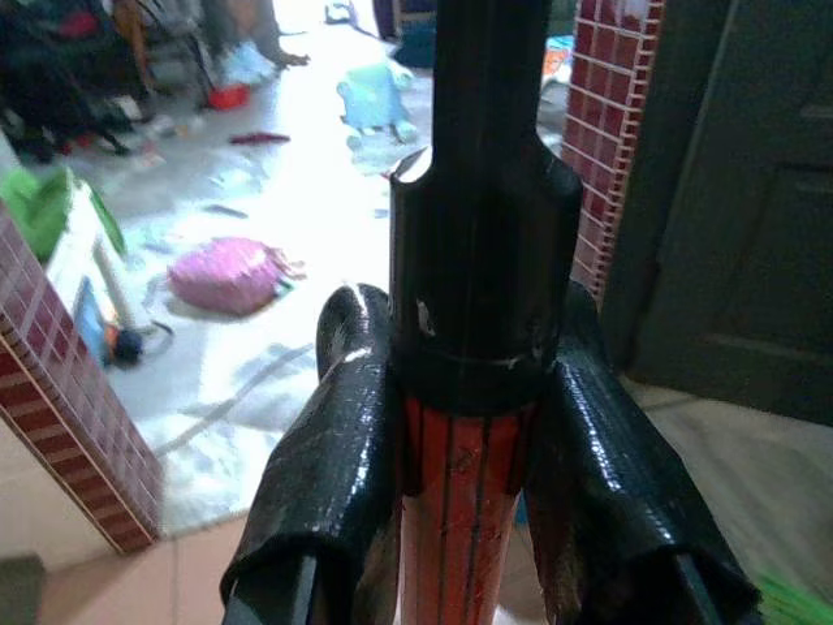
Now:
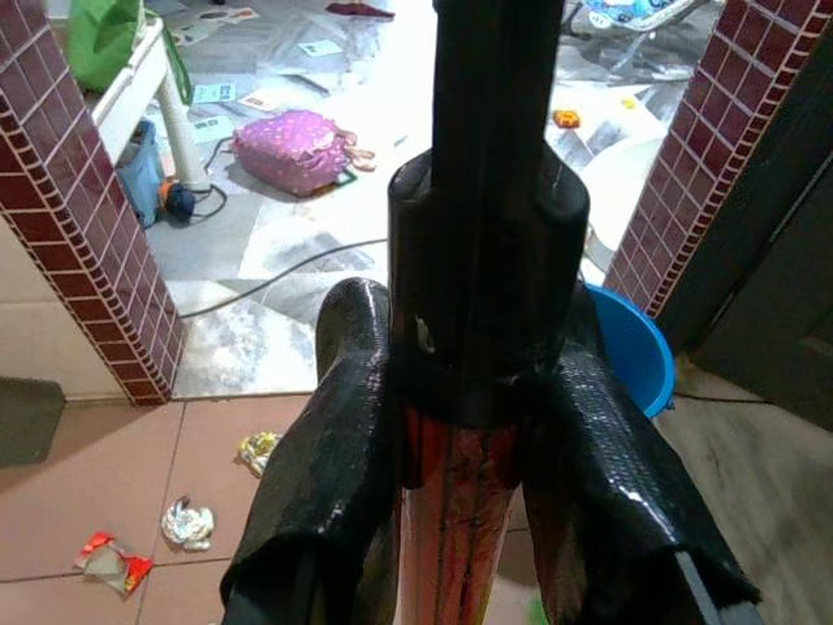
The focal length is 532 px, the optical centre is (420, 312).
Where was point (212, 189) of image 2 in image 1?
[157, 326]
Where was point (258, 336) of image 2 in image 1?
[234, 455]
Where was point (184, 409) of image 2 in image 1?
[174, 546]
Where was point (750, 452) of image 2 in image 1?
[701, 445]
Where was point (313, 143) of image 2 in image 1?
[247, 264]
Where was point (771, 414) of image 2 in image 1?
[707, 408]
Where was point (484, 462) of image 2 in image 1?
on the gripper
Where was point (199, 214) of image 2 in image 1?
[149, 352]
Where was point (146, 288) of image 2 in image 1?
[120, 433]
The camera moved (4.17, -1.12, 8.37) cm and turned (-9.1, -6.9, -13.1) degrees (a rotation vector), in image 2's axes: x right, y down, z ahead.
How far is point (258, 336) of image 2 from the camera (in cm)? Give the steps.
Same point in image 1: (234, 455)
Lens distortion: small
With the camera's turn undone = (234, 455) rotated by (9.1, 6.9, 13.1) degrees = (290, 329)
Disparity in x = 290 - 258 = 32 px
Pixels from centre = 290 - 420 = -130 px
Depth = (focal length × move right - pixels from centre × move ahead) / disparity = (532 × 4.17 - (-130) × 8.37) / 32 = (2218.44 - (-1088.1)) / 32 = 3306.54 / 32 = 103.3 cm
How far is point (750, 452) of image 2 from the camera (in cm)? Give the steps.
Same point in image 1: (701, 445)
Lens distortion: small
With the camera's turn undone = (701, 445) rotated by (9.1, 6.9, 13.1) degrees = (746, 434)
Disparity in y = 434 - 452 = -18 px
Pixels from centre = 434 - 312 = 122 px
Depth = (focal length × move down - pixels from centre × move ahead) / disparity = (532 × (-1.12) - 122 × 8.37) / (-18) = (-595.84 - 1021.14) / (-18) = -1616.98 / (-18) = 89.8 cm
